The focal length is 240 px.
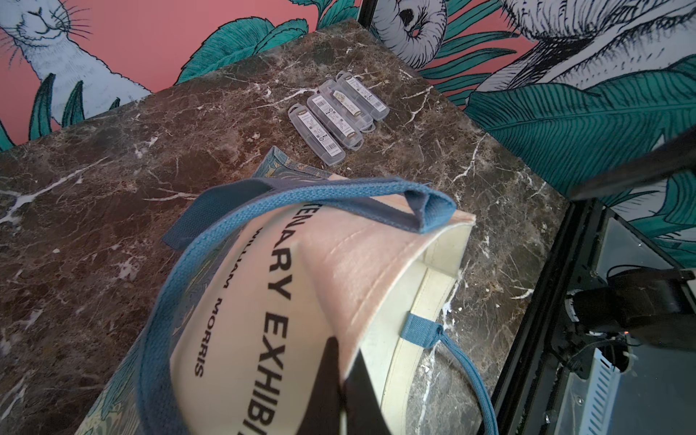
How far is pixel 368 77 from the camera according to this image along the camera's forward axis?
59.5 centimetres

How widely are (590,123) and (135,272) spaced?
0.828m

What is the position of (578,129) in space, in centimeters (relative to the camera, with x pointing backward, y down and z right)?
(-51.4, -16.0, 49.8)

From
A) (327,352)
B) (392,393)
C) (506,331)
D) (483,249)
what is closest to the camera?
(327,352)

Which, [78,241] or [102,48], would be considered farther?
[102,48]

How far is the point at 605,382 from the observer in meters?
0.392

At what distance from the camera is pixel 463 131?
590mm

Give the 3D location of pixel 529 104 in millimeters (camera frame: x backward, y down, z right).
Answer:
(-554, -225, 426)

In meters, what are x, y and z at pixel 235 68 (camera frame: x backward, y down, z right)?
(-0.508, -0.277, -0.221)

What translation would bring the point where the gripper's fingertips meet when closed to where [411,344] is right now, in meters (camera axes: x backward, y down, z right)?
(-0.173, 0.087, 0.076)

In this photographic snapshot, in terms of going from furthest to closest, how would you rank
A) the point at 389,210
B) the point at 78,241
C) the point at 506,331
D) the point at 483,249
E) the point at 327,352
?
the point at 483,249, the point at 506,331, the point at 78,241, the point at 389,210, the point at 327,352

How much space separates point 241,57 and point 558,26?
24.82 inches

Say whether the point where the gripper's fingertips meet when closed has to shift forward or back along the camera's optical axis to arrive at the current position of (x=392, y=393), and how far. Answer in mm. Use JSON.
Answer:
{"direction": "forward", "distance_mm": 172}

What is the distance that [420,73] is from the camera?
0.703 metres

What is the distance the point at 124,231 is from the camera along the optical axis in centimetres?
33.0

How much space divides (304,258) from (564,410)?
504mm

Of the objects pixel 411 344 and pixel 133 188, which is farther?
pixel 133 188

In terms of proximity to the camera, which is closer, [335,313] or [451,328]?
[335,313]

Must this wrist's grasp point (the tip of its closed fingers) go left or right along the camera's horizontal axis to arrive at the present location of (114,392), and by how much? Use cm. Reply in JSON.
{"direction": "left", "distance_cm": 23.3}

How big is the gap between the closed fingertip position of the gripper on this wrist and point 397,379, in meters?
0.222

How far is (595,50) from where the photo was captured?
1.455 feet

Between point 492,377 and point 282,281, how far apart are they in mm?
411

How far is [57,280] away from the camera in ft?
0.958

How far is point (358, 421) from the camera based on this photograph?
0.060m

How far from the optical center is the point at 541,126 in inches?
21.89

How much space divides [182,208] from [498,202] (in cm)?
58.5

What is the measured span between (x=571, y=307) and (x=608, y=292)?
0.223 feet
